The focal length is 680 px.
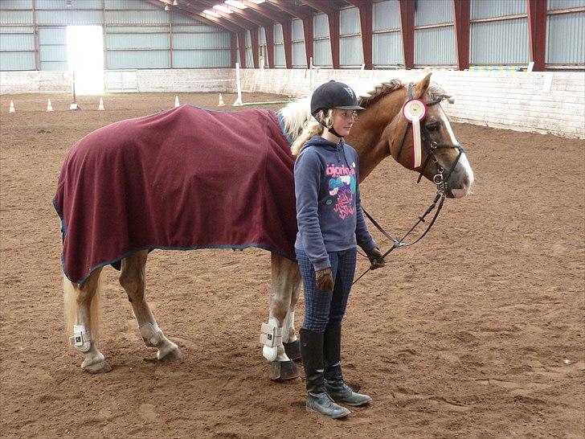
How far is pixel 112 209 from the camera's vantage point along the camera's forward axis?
3953 mm

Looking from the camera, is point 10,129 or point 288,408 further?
point 10,129

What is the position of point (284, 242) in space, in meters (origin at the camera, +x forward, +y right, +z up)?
(3.77, -0.05, -0.13)

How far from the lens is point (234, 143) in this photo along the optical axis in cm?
388

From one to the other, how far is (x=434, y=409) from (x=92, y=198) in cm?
229

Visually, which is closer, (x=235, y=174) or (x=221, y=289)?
(x=235, y=174)

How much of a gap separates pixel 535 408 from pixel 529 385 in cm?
31

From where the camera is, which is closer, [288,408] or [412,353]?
[288,408]

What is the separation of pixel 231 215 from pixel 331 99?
0.98 metres

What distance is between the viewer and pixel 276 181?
12.4 feet

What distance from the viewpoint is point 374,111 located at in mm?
3900

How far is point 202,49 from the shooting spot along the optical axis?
42.2 metres

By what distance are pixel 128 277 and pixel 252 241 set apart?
109cm

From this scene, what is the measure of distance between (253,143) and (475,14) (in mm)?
16568

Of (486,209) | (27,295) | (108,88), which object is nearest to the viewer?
(27,295)

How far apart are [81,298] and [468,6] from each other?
17132mm

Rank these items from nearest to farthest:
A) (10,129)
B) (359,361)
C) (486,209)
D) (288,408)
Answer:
1. (288,408)
2. (359,361)
3. (486,209)
4. (10,129)

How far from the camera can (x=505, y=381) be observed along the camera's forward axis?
400cm

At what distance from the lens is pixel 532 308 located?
5.19 meters

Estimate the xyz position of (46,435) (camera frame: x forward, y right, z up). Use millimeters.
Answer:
(3443, -1256, -1100)

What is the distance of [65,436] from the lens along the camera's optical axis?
3.43 meters

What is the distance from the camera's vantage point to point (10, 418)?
3639mm

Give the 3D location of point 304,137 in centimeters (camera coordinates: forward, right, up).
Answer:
(346, 6, 42)
